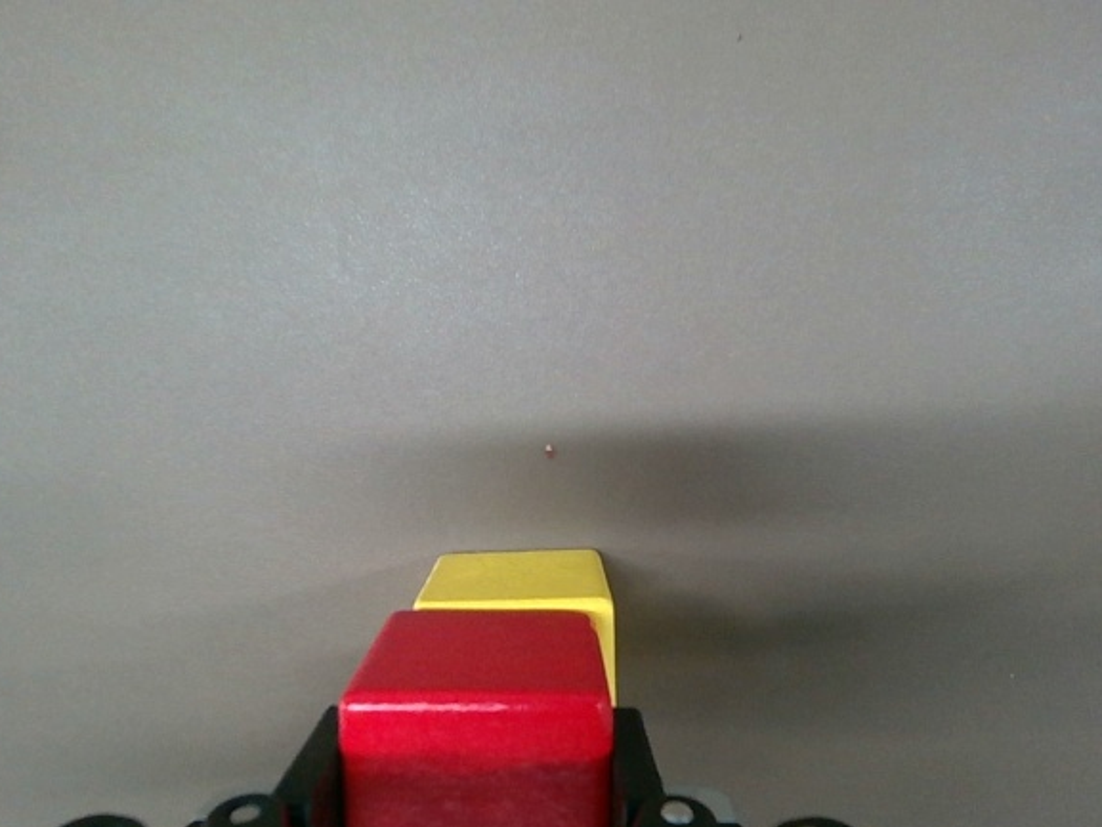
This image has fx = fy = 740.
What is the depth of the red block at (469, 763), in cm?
13.5
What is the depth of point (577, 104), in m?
0.207
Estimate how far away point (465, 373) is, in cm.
22.0
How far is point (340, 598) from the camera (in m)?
0.233
